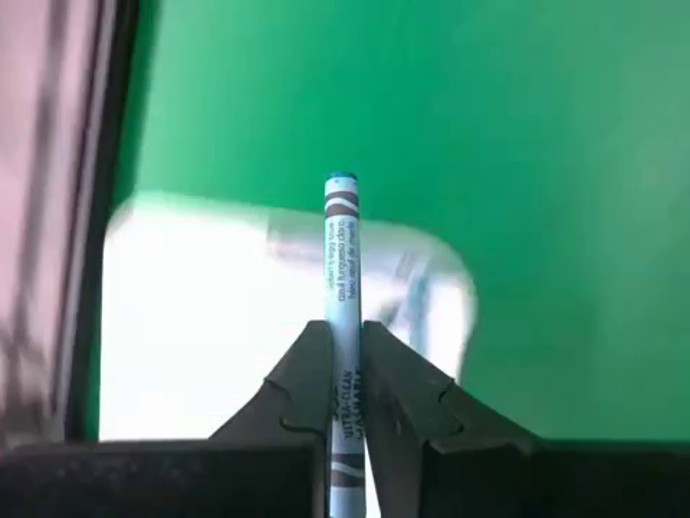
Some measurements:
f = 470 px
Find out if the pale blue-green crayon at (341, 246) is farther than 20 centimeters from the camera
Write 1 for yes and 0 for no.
0

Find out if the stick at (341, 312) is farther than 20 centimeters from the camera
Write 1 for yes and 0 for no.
0

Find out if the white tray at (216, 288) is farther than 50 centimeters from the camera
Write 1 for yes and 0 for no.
0

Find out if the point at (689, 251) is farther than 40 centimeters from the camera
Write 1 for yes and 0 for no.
0

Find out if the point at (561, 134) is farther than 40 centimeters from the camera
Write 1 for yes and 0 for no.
0

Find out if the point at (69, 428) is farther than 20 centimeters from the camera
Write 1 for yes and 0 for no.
1

